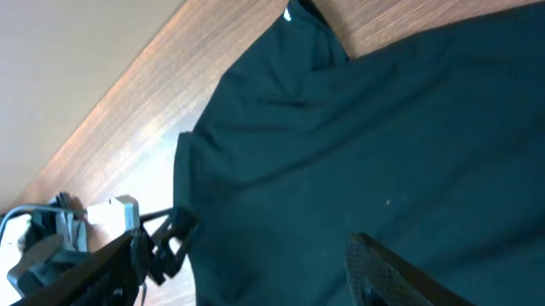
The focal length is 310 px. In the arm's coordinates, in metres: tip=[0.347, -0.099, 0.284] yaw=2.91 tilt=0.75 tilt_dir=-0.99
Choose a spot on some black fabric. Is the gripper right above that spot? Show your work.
Black fabric: at (391, 145)
Spot straight below the gripper: (400, 177)
Gap right in the image ≈ -0.008 m
Gap up in the image ≈ 0.035 m
Image right, in the arm's axes = (cos(yaw), sin(yaw)) = (cos(2.91), sin(2.91)) = (-0.973, 0.230)
Image up, in the arm's axes = (-sin(yaw), cos(yaw)) = (-0.230, -0.973)
Move = gap right · image right + gap up · image up = -0.008 · (-0.973, 0.230) + 0.035 · (-0.230, -0.973) = (0.000, -0.036) m
Target = tip + move = (0.347, -0.099) + (0.000, -0.036) = (0.347, -0.135) m
Distance to move = √(0.000² + (-0.036)²) = 0.036 m
Lined up (within 0.02 m)? 0.036 ≥ 0.02, so no
